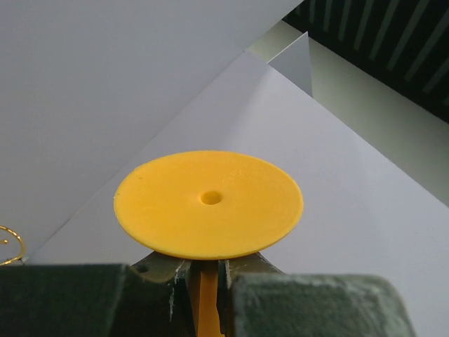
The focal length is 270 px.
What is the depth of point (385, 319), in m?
0.029
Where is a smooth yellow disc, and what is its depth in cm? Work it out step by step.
Position in the image: (198, 205)
Opposite edges: (114, 205), (302, 205)
Span in the image = 302 - 114 = 188 px
Real span ~ 7.2 cm
Distance = focal length * real span / span in the image = 270 * 7.2 / 188 = 10.3 cm
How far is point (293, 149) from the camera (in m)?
0.735
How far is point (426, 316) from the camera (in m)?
0.588
